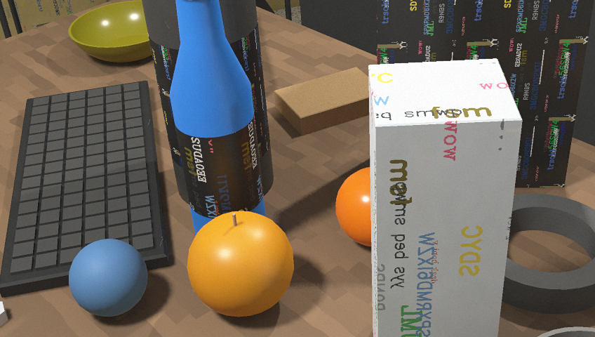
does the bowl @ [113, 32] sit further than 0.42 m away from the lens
yes

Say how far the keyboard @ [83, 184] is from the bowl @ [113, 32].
About 0.335 m apart.

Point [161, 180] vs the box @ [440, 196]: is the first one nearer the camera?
no

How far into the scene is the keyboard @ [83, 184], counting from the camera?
The depth is 0.702 m.

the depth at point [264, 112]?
Maybe 0.666 m.

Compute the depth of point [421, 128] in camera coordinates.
Estimated at 0.386 m.

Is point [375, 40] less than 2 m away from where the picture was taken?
yes

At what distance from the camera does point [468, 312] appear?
That's 0.458 m.

